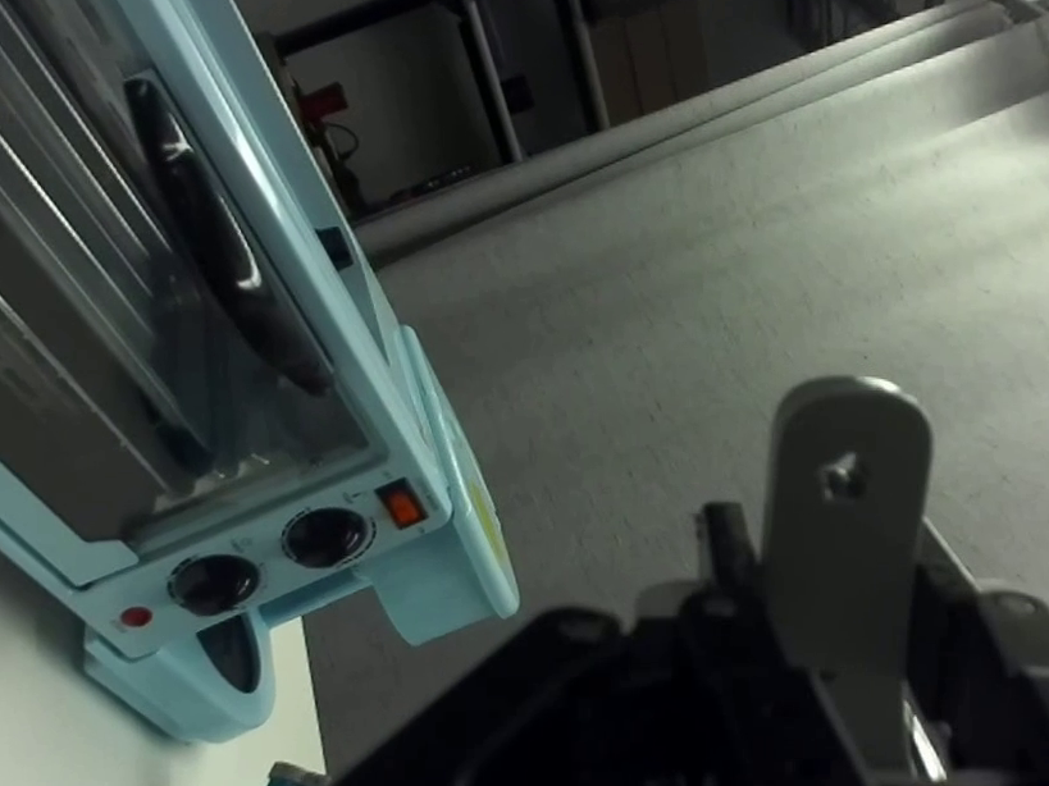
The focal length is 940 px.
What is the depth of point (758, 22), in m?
2.881
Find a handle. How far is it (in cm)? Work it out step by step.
Location: (223, 254)
Endpoints: (125, 87), (303, 389)
Size in the image = sqrt((303 - 125)^2 + (389 - 87)^2) = 351 px
Real size ≈ 12.4 cm
Depth = focal length * real size / size in the image = 940 * 12.4 / 351 = 33.2 cm
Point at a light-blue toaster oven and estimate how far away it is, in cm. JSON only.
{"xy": [114, 350], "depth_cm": 40.9}
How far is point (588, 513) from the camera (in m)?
1.351
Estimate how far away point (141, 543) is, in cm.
43.0
